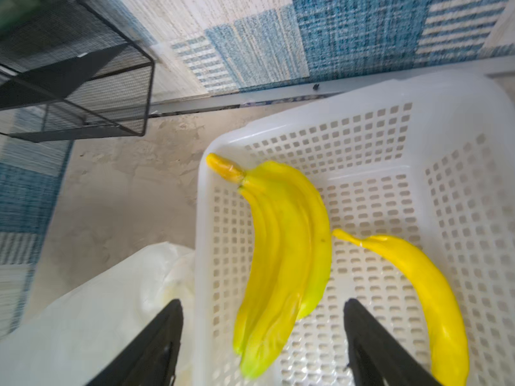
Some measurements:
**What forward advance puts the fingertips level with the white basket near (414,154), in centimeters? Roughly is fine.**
Roughly 18 centimeters.

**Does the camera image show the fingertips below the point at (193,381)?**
No.

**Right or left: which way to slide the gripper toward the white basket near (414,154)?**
Right.

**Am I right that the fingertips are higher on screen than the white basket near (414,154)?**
No.

